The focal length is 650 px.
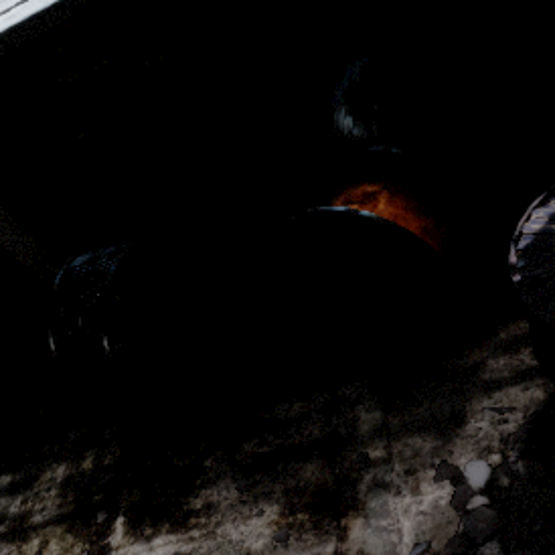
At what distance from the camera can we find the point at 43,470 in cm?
853

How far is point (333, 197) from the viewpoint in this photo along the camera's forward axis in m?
6.72

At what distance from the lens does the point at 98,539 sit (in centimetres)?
720

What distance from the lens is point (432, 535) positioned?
5.36 metres

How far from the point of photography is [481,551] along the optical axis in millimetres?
4878

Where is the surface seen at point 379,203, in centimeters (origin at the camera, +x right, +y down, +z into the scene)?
(97, -64, 608)

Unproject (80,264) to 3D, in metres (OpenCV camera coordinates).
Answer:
(-2.13, -0.08, 7.43)

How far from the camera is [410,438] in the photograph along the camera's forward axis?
6215 mm

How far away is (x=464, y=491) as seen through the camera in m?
5.51

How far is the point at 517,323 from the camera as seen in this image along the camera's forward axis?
664 cm

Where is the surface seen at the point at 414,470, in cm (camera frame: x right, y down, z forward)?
(132, 187, 592)

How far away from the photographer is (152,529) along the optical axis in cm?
693
